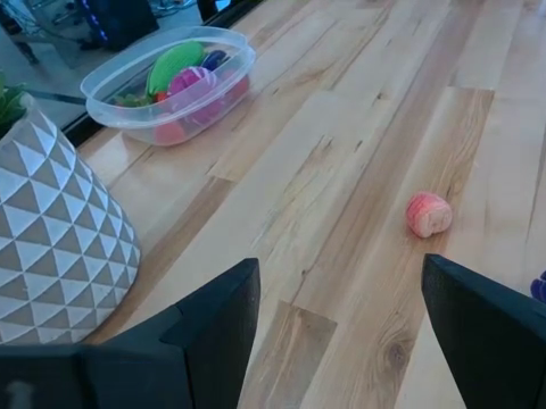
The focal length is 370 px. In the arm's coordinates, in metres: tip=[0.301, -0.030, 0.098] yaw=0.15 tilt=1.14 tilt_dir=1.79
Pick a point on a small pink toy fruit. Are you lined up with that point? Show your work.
Small pink toy fruit: pixel (429, 214)
Spot straight below the gripper: (355, 398)
Offset right in the picture ≈ 0.056 m
Offset up in the picture ≈ 0.097 m
Picture right, in the arm's axes = (cos(yaw), sin(yaw)) = (cos(0.15), sin(0.15)) = (0.989, 0.149)
Picture up, in the arm's axes = (-sin(yaw), cos(yaw)) = (-0.149, 0.989)
Move = offset right · picture right + offset up · picture up = 0.056 · (0.989, 0.149) + 0.097 · (-0.149, 0.989) = (0.041, 0.104) m
Goal = tip + move = (0.301, -0.030) + (0.041, 0.104) = (0.342, 0.074) m
Distance to move = √(0.041² + 0.104²) = 0.112 m
Lined up (within 0.02 m)? 0.112 ≥ 0.02, so no
